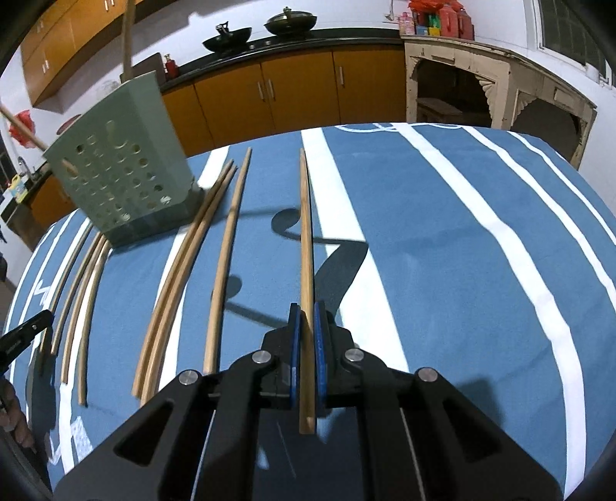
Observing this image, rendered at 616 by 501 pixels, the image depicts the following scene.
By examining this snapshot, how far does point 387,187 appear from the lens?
0.20 metres

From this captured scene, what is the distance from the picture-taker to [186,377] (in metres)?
0.06

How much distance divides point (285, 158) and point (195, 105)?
121.7 cm

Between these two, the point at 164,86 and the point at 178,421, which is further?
the point at 164,86

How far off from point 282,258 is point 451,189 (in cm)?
16.6

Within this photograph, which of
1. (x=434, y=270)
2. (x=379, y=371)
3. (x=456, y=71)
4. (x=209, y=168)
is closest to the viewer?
(x=379, y=371)

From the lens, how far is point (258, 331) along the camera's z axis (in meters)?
0.13

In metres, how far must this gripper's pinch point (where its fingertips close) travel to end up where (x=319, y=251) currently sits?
0.05

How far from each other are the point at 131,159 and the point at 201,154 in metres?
0.18

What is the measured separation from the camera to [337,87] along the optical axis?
1.07 metres

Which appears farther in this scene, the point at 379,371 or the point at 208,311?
the point at 208,311

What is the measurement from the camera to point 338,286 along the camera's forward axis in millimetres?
142

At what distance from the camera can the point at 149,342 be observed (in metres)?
0.12

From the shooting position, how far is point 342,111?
118.8 cm

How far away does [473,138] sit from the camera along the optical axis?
26.3 centimetres

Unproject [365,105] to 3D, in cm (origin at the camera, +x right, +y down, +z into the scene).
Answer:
(33.3, -82.9, 115.8)

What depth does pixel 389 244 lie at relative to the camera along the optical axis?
158 mm

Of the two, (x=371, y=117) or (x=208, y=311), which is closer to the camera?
(x=208, y=311)

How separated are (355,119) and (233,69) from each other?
750mm

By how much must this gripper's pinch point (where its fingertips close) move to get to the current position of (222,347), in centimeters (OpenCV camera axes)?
(-5.1, 2.0, -0.5)

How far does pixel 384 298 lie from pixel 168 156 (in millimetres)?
199

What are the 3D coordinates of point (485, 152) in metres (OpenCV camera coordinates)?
(0.239, -0.132, 0.234)

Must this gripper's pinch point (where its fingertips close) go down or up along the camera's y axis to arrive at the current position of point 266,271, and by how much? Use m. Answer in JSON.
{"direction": "up", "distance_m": 0.022}

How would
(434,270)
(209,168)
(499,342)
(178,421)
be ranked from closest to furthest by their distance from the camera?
(178,421), (499,342), (434,270), (209,168)

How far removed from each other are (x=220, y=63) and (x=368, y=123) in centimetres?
112.6

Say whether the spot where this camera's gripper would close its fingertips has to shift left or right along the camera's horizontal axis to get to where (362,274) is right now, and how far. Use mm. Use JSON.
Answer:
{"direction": "right", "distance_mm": 33}

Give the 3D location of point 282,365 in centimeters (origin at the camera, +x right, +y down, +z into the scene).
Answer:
(-0.8, 3.9, 7.3)
